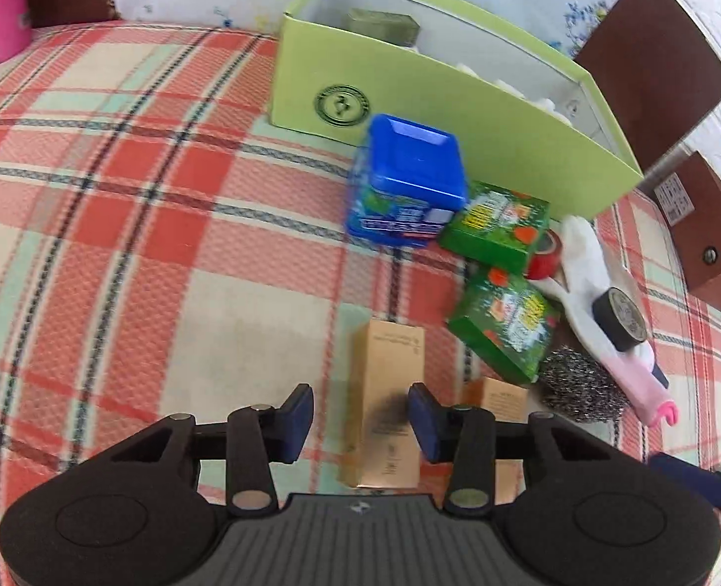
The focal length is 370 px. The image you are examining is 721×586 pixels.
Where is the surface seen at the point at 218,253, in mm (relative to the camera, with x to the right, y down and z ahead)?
(-76, -21, 188)

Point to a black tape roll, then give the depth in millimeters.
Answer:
(620, 310), 202 millimeters

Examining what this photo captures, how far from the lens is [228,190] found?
0.204 metres

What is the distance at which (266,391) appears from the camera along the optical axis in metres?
0.169

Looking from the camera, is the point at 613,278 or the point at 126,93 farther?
the point at 613,278

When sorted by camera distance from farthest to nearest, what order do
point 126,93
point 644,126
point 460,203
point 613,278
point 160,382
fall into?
1. point 644,126
2. point 613,278
3. point 126,93
4. point 460,203
5. point 160,382

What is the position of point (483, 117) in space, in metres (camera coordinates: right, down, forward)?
(0.077, -0.110, 0.205)

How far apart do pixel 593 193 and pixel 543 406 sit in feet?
0.556

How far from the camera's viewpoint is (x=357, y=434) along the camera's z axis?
0.155 m

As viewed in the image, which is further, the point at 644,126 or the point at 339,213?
the point at 644,126

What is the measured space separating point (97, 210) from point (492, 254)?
23.8cm

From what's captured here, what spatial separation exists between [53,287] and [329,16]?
0.313 meters

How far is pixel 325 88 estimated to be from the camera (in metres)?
0.199

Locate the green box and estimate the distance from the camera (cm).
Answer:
(463, 130), 21.7 cm

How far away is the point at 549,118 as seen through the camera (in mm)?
192

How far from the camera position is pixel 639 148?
0.348 metres

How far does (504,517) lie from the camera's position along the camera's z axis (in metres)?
0.053

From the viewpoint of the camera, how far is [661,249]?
346mm

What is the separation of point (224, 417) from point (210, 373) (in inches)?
0.87
